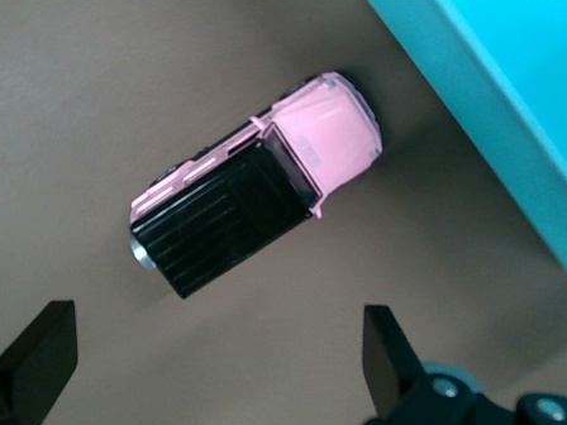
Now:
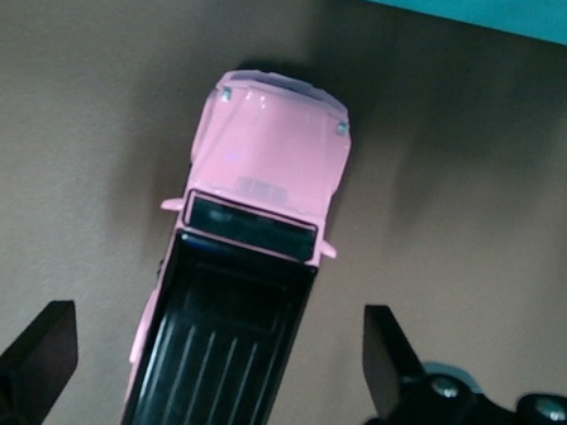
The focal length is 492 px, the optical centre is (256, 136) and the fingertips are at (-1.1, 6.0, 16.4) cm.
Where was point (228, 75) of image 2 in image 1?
[336, 74]
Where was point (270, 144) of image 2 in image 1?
[332, 132]
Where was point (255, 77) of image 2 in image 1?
[350, 88]
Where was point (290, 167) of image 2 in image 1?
[332, 152]
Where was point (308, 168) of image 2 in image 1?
[340, 160]
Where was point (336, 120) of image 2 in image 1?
[374, 146]
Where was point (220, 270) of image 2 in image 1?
[265, 176]
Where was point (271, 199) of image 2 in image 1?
[309, 161]
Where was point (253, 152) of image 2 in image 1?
[320, 129]
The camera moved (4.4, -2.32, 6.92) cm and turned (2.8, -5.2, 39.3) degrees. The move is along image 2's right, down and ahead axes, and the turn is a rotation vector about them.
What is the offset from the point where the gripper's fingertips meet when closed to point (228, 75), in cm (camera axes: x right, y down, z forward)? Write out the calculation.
In image 1: (336, 74)
Lens distortion: small
Corrected for the turn = (336, 74) rotated by (-2.8, 5.2, -39.3) degrees = (328, 44)
Shift in x = 328 - 228 = 100 px
Pixels from centre = 328 - 256 = 72 px
Depth = (focal length * move right - pixels from centre * move ahead) / shift = (492 * 4.4 - 72 * 6.92) / 100 = (2164.8 - 498.24) / 100 = 1666.56 / 100 = 16.7 cm
Right of the camera = (x - centre x) * depth / focal length = (228 - 256) * 16.7 / 492 = -1.0 cm
Down from the camera = (y - centre y) * depth / focal length = (75 - 136) * 16.7 / 492 = -2.1 cm
From the fingertips = (right, down, depth) - fingertips = (-1.0, -2.1, 16.7) - (-1.1, 6.0, 16.4) = (0.1, -8.1, 0.3) cm
Would the fingertips close on that exact spot? no
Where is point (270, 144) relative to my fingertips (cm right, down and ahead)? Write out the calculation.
In image 1: (332, 132)
Lens distortion: small
Corrected for the turn = (332, 132) rotated by (-2.8, 5.2, -39.3) degrees = (363, 91)
Shift in x = 363 - 270 = 93 px
Pixels from centre = 363 - 256 = 107 px
Depth = (focal length * move right - pixels from centre * move ahead) / shift = (492 * 4.4 - 107 * 6.92) / 93 = (2164.8 - 740.44) / 93 = 1424.36 / 93 = 15.3 cm
Right of the camera = (x - centre x) * depth / focal length = (270 - 256) * 15.3 / 492 = 0.4 cm
Down from the camera = (y - centre y) * depth / focal length = (144 - 136) * 15.3 / 492 = 0.2 cm
From the fingertips = (right, down, depth) - fingertips = (0.4, 0.2, 15.3) - (-1.1, 6.0, 16.4) = (1.5, -5.8, -1.1) cm
Would the fingertips close on that exact spot? no
